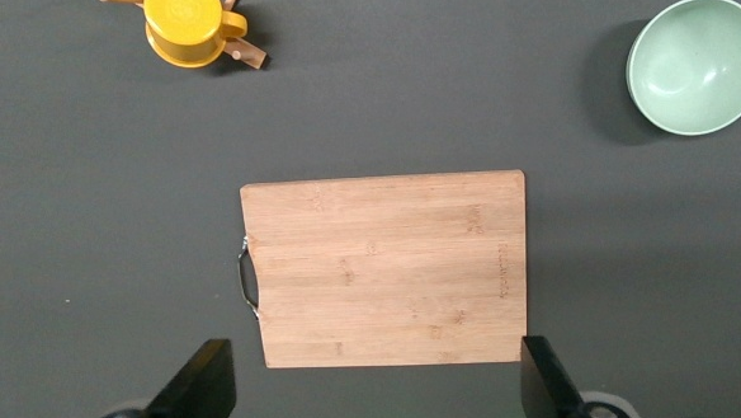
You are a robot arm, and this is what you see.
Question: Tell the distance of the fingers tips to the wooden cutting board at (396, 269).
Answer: Approximately 43.1 centimeters

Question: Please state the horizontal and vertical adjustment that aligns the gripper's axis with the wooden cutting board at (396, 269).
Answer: 0.7 centimeters left, 7.9 centimeters down

